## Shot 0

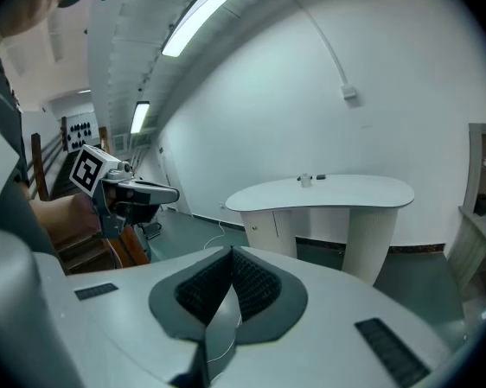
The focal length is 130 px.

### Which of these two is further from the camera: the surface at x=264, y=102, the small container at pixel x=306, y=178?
surface at x=264, y=102

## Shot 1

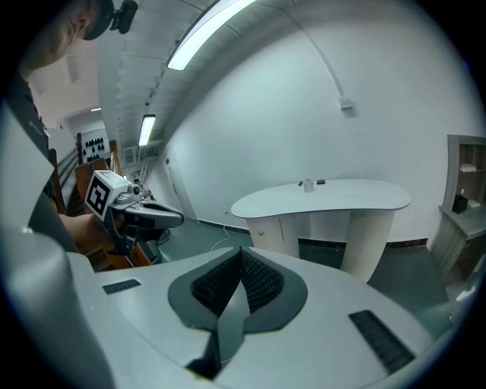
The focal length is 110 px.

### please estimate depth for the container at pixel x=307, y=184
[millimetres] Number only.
745

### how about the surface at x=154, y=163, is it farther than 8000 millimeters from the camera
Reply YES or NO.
NO

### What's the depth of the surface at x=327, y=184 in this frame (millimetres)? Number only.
768

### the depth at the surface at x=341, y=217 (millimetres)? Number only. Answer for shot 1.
863

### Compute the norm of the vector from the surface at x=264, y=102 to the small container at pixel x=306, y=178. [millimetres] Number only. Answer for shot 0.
795

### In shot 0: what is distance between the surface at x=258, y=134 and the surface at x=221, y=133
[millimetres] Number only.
545

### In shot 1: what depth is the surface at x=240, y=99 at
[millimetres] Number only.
1049

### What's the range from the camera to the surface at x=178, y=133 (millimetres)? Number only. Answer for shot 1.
2000

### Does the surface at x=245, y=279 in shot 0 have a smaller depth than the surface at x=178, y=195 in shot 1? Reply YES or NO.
YES

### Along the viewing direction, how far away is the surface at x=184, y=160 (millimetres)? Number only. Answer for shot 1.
2202

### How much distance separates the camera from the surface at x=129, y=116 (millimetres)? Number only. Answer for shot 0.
1809

